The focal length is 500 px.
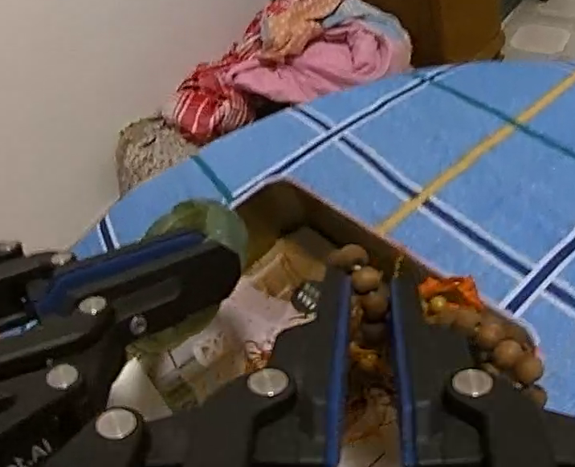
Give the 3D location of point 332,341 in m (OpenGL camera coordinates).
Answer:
(0.008, -0.021, -0.096)

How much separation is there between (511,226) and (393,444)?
0.118 meters

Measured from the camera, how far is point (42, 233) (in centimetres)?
111.1

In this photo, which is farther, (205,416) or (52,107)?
(52,107)

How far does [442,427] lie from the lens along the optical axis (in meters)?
0.074

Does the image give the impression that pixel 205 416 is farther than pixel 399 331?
No

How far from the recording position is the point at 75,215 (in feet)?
3.814

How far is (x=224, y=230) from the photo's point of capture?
155 millimetres

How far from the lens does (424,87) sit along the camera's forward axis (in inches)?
12.15

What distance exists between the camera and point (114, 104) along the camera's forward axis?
1.129 metres

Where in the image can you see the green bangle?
(210,218)

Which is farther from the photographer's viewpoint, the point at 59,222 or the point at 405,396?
the point at 59,222

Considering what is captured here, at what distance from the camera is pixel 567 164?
0.231 meters

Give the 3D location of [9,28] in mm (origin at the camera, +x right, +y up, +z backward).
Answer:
(-615, 403, -867)

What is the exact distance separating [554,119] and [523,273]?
0.111 metres

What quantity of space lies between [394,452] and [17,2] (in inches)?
42.50

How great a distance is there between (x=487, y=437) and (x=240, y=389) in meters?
0.041

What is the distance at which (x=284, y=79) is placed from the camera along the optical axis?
3.525 ft
